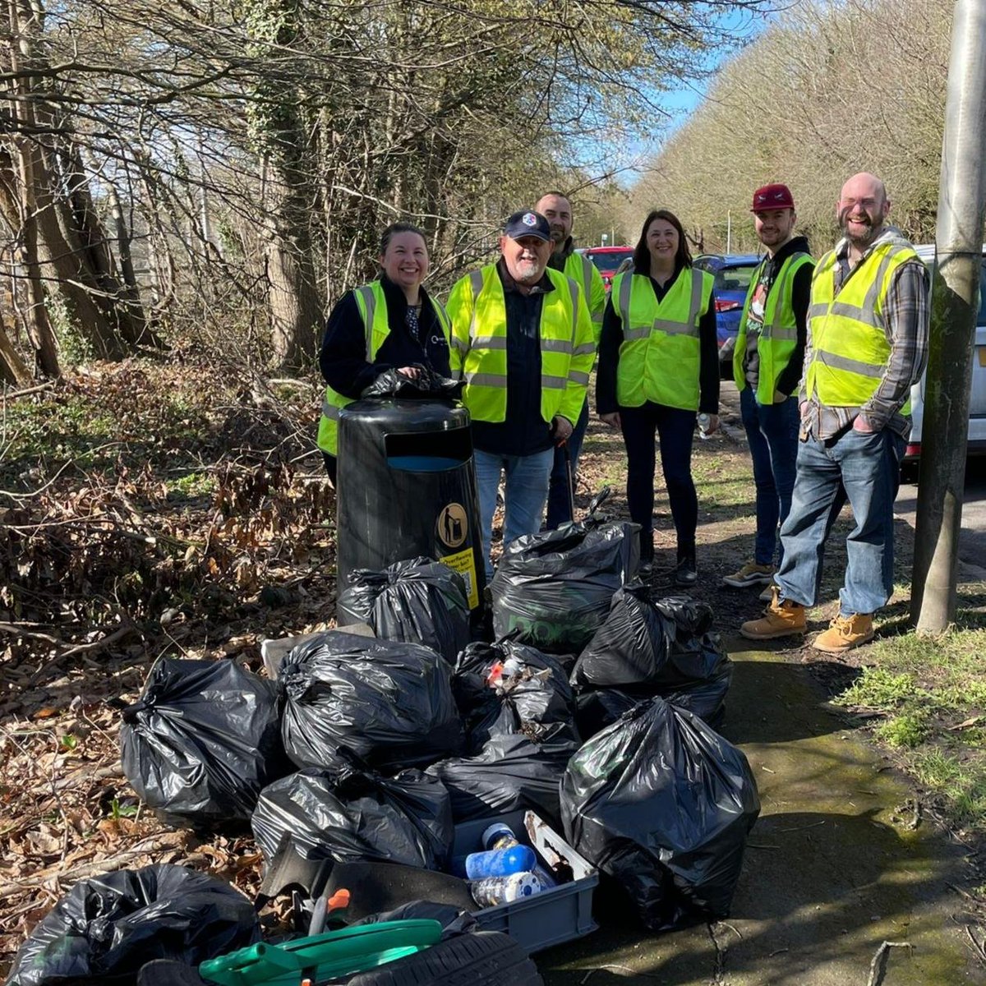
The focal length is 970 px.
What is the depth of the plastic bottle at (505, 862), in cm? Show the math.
Opposite edges: (465, 869), (535, 855)
Physical size ~ 18.1 cm
Apparent size = sqrt((535 - 465)**2 + (869 - 855)**2) = 71 px
Depth = focal length * physical size / apparent size = 970 * 18.1 / 71 = 247.3 cm
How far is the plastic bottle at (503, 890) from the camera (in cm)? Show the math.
Opposite edges: (471, 897), (544, 882)
Physical size ~ 17.8 cm
Apparent size = sqrt((544 - 471)**2 + (897 - 882)**2) = 75 px
Depth = focal length * physical size / apparent size = 970 * 17.8 / 75 = 230.2 cm
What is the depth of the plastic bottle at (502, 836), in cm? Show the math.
Opposite edges: (481, 841), (519, 841)
Physical size ~ 10.0 cm
Apparent size = 519 - 481 = 38 px
Depth = focal length * physical size / apparent size = 970 * 10.0 / 38 = 255.3 cm
